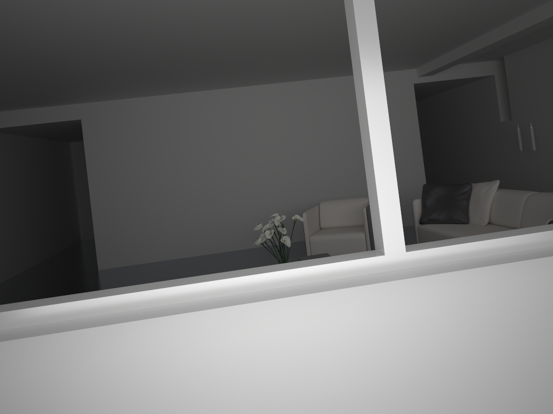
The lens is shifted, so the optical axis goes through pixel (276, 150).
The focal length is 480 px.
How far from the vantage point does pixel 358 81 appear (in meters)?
1.79

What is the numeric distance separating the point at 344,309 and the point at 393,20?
3259mm

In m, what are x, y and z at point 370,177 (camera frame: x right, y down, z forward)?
(0.35, 0.10, 1.79)

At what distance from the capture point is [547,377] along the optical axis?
2.11 meters

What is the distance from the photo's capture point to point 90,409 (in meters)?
1.89

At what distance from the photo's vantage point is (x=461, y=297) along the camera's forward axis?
208 cm

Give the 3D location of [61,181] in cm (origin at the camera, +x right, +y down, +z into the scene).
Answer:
(-454, 68, 1006)

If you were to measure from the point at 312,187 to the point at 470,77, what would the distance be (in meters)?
3.18

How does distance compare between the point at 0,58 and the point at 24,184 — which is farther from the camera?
the point at 24,184

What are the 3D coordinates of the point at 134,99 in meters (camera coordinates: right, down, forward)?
(-2.15, -0.76, 7.20)

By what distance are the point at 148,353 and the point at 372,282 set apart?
0.98m

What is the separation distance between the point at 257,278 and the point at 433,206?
414cm

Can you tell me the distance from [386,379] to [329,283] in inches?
27.4

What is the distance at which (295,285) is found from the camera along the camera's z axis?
5.52 feet

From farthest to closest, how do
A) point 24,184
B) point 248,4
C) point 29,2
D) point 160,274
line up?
point 24,184 → point 160,274 → point 248,4 → point 29,2

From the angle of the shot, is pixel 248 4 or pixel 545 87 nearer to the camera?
pixel 248 4

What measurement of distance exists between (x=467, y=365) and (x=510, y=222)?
3.00m

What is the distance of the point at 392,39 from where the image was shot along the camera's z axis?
5.35m

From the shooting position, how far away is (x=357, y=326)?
202 cm

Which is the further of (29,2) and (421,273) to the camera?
(29,2)

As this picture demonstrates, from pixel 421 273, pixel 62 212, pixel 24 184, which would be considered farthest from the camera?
pixel 62 212

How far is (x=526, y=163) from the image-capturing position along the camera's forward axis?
24.0 feet

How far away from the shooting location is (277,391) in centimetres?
198
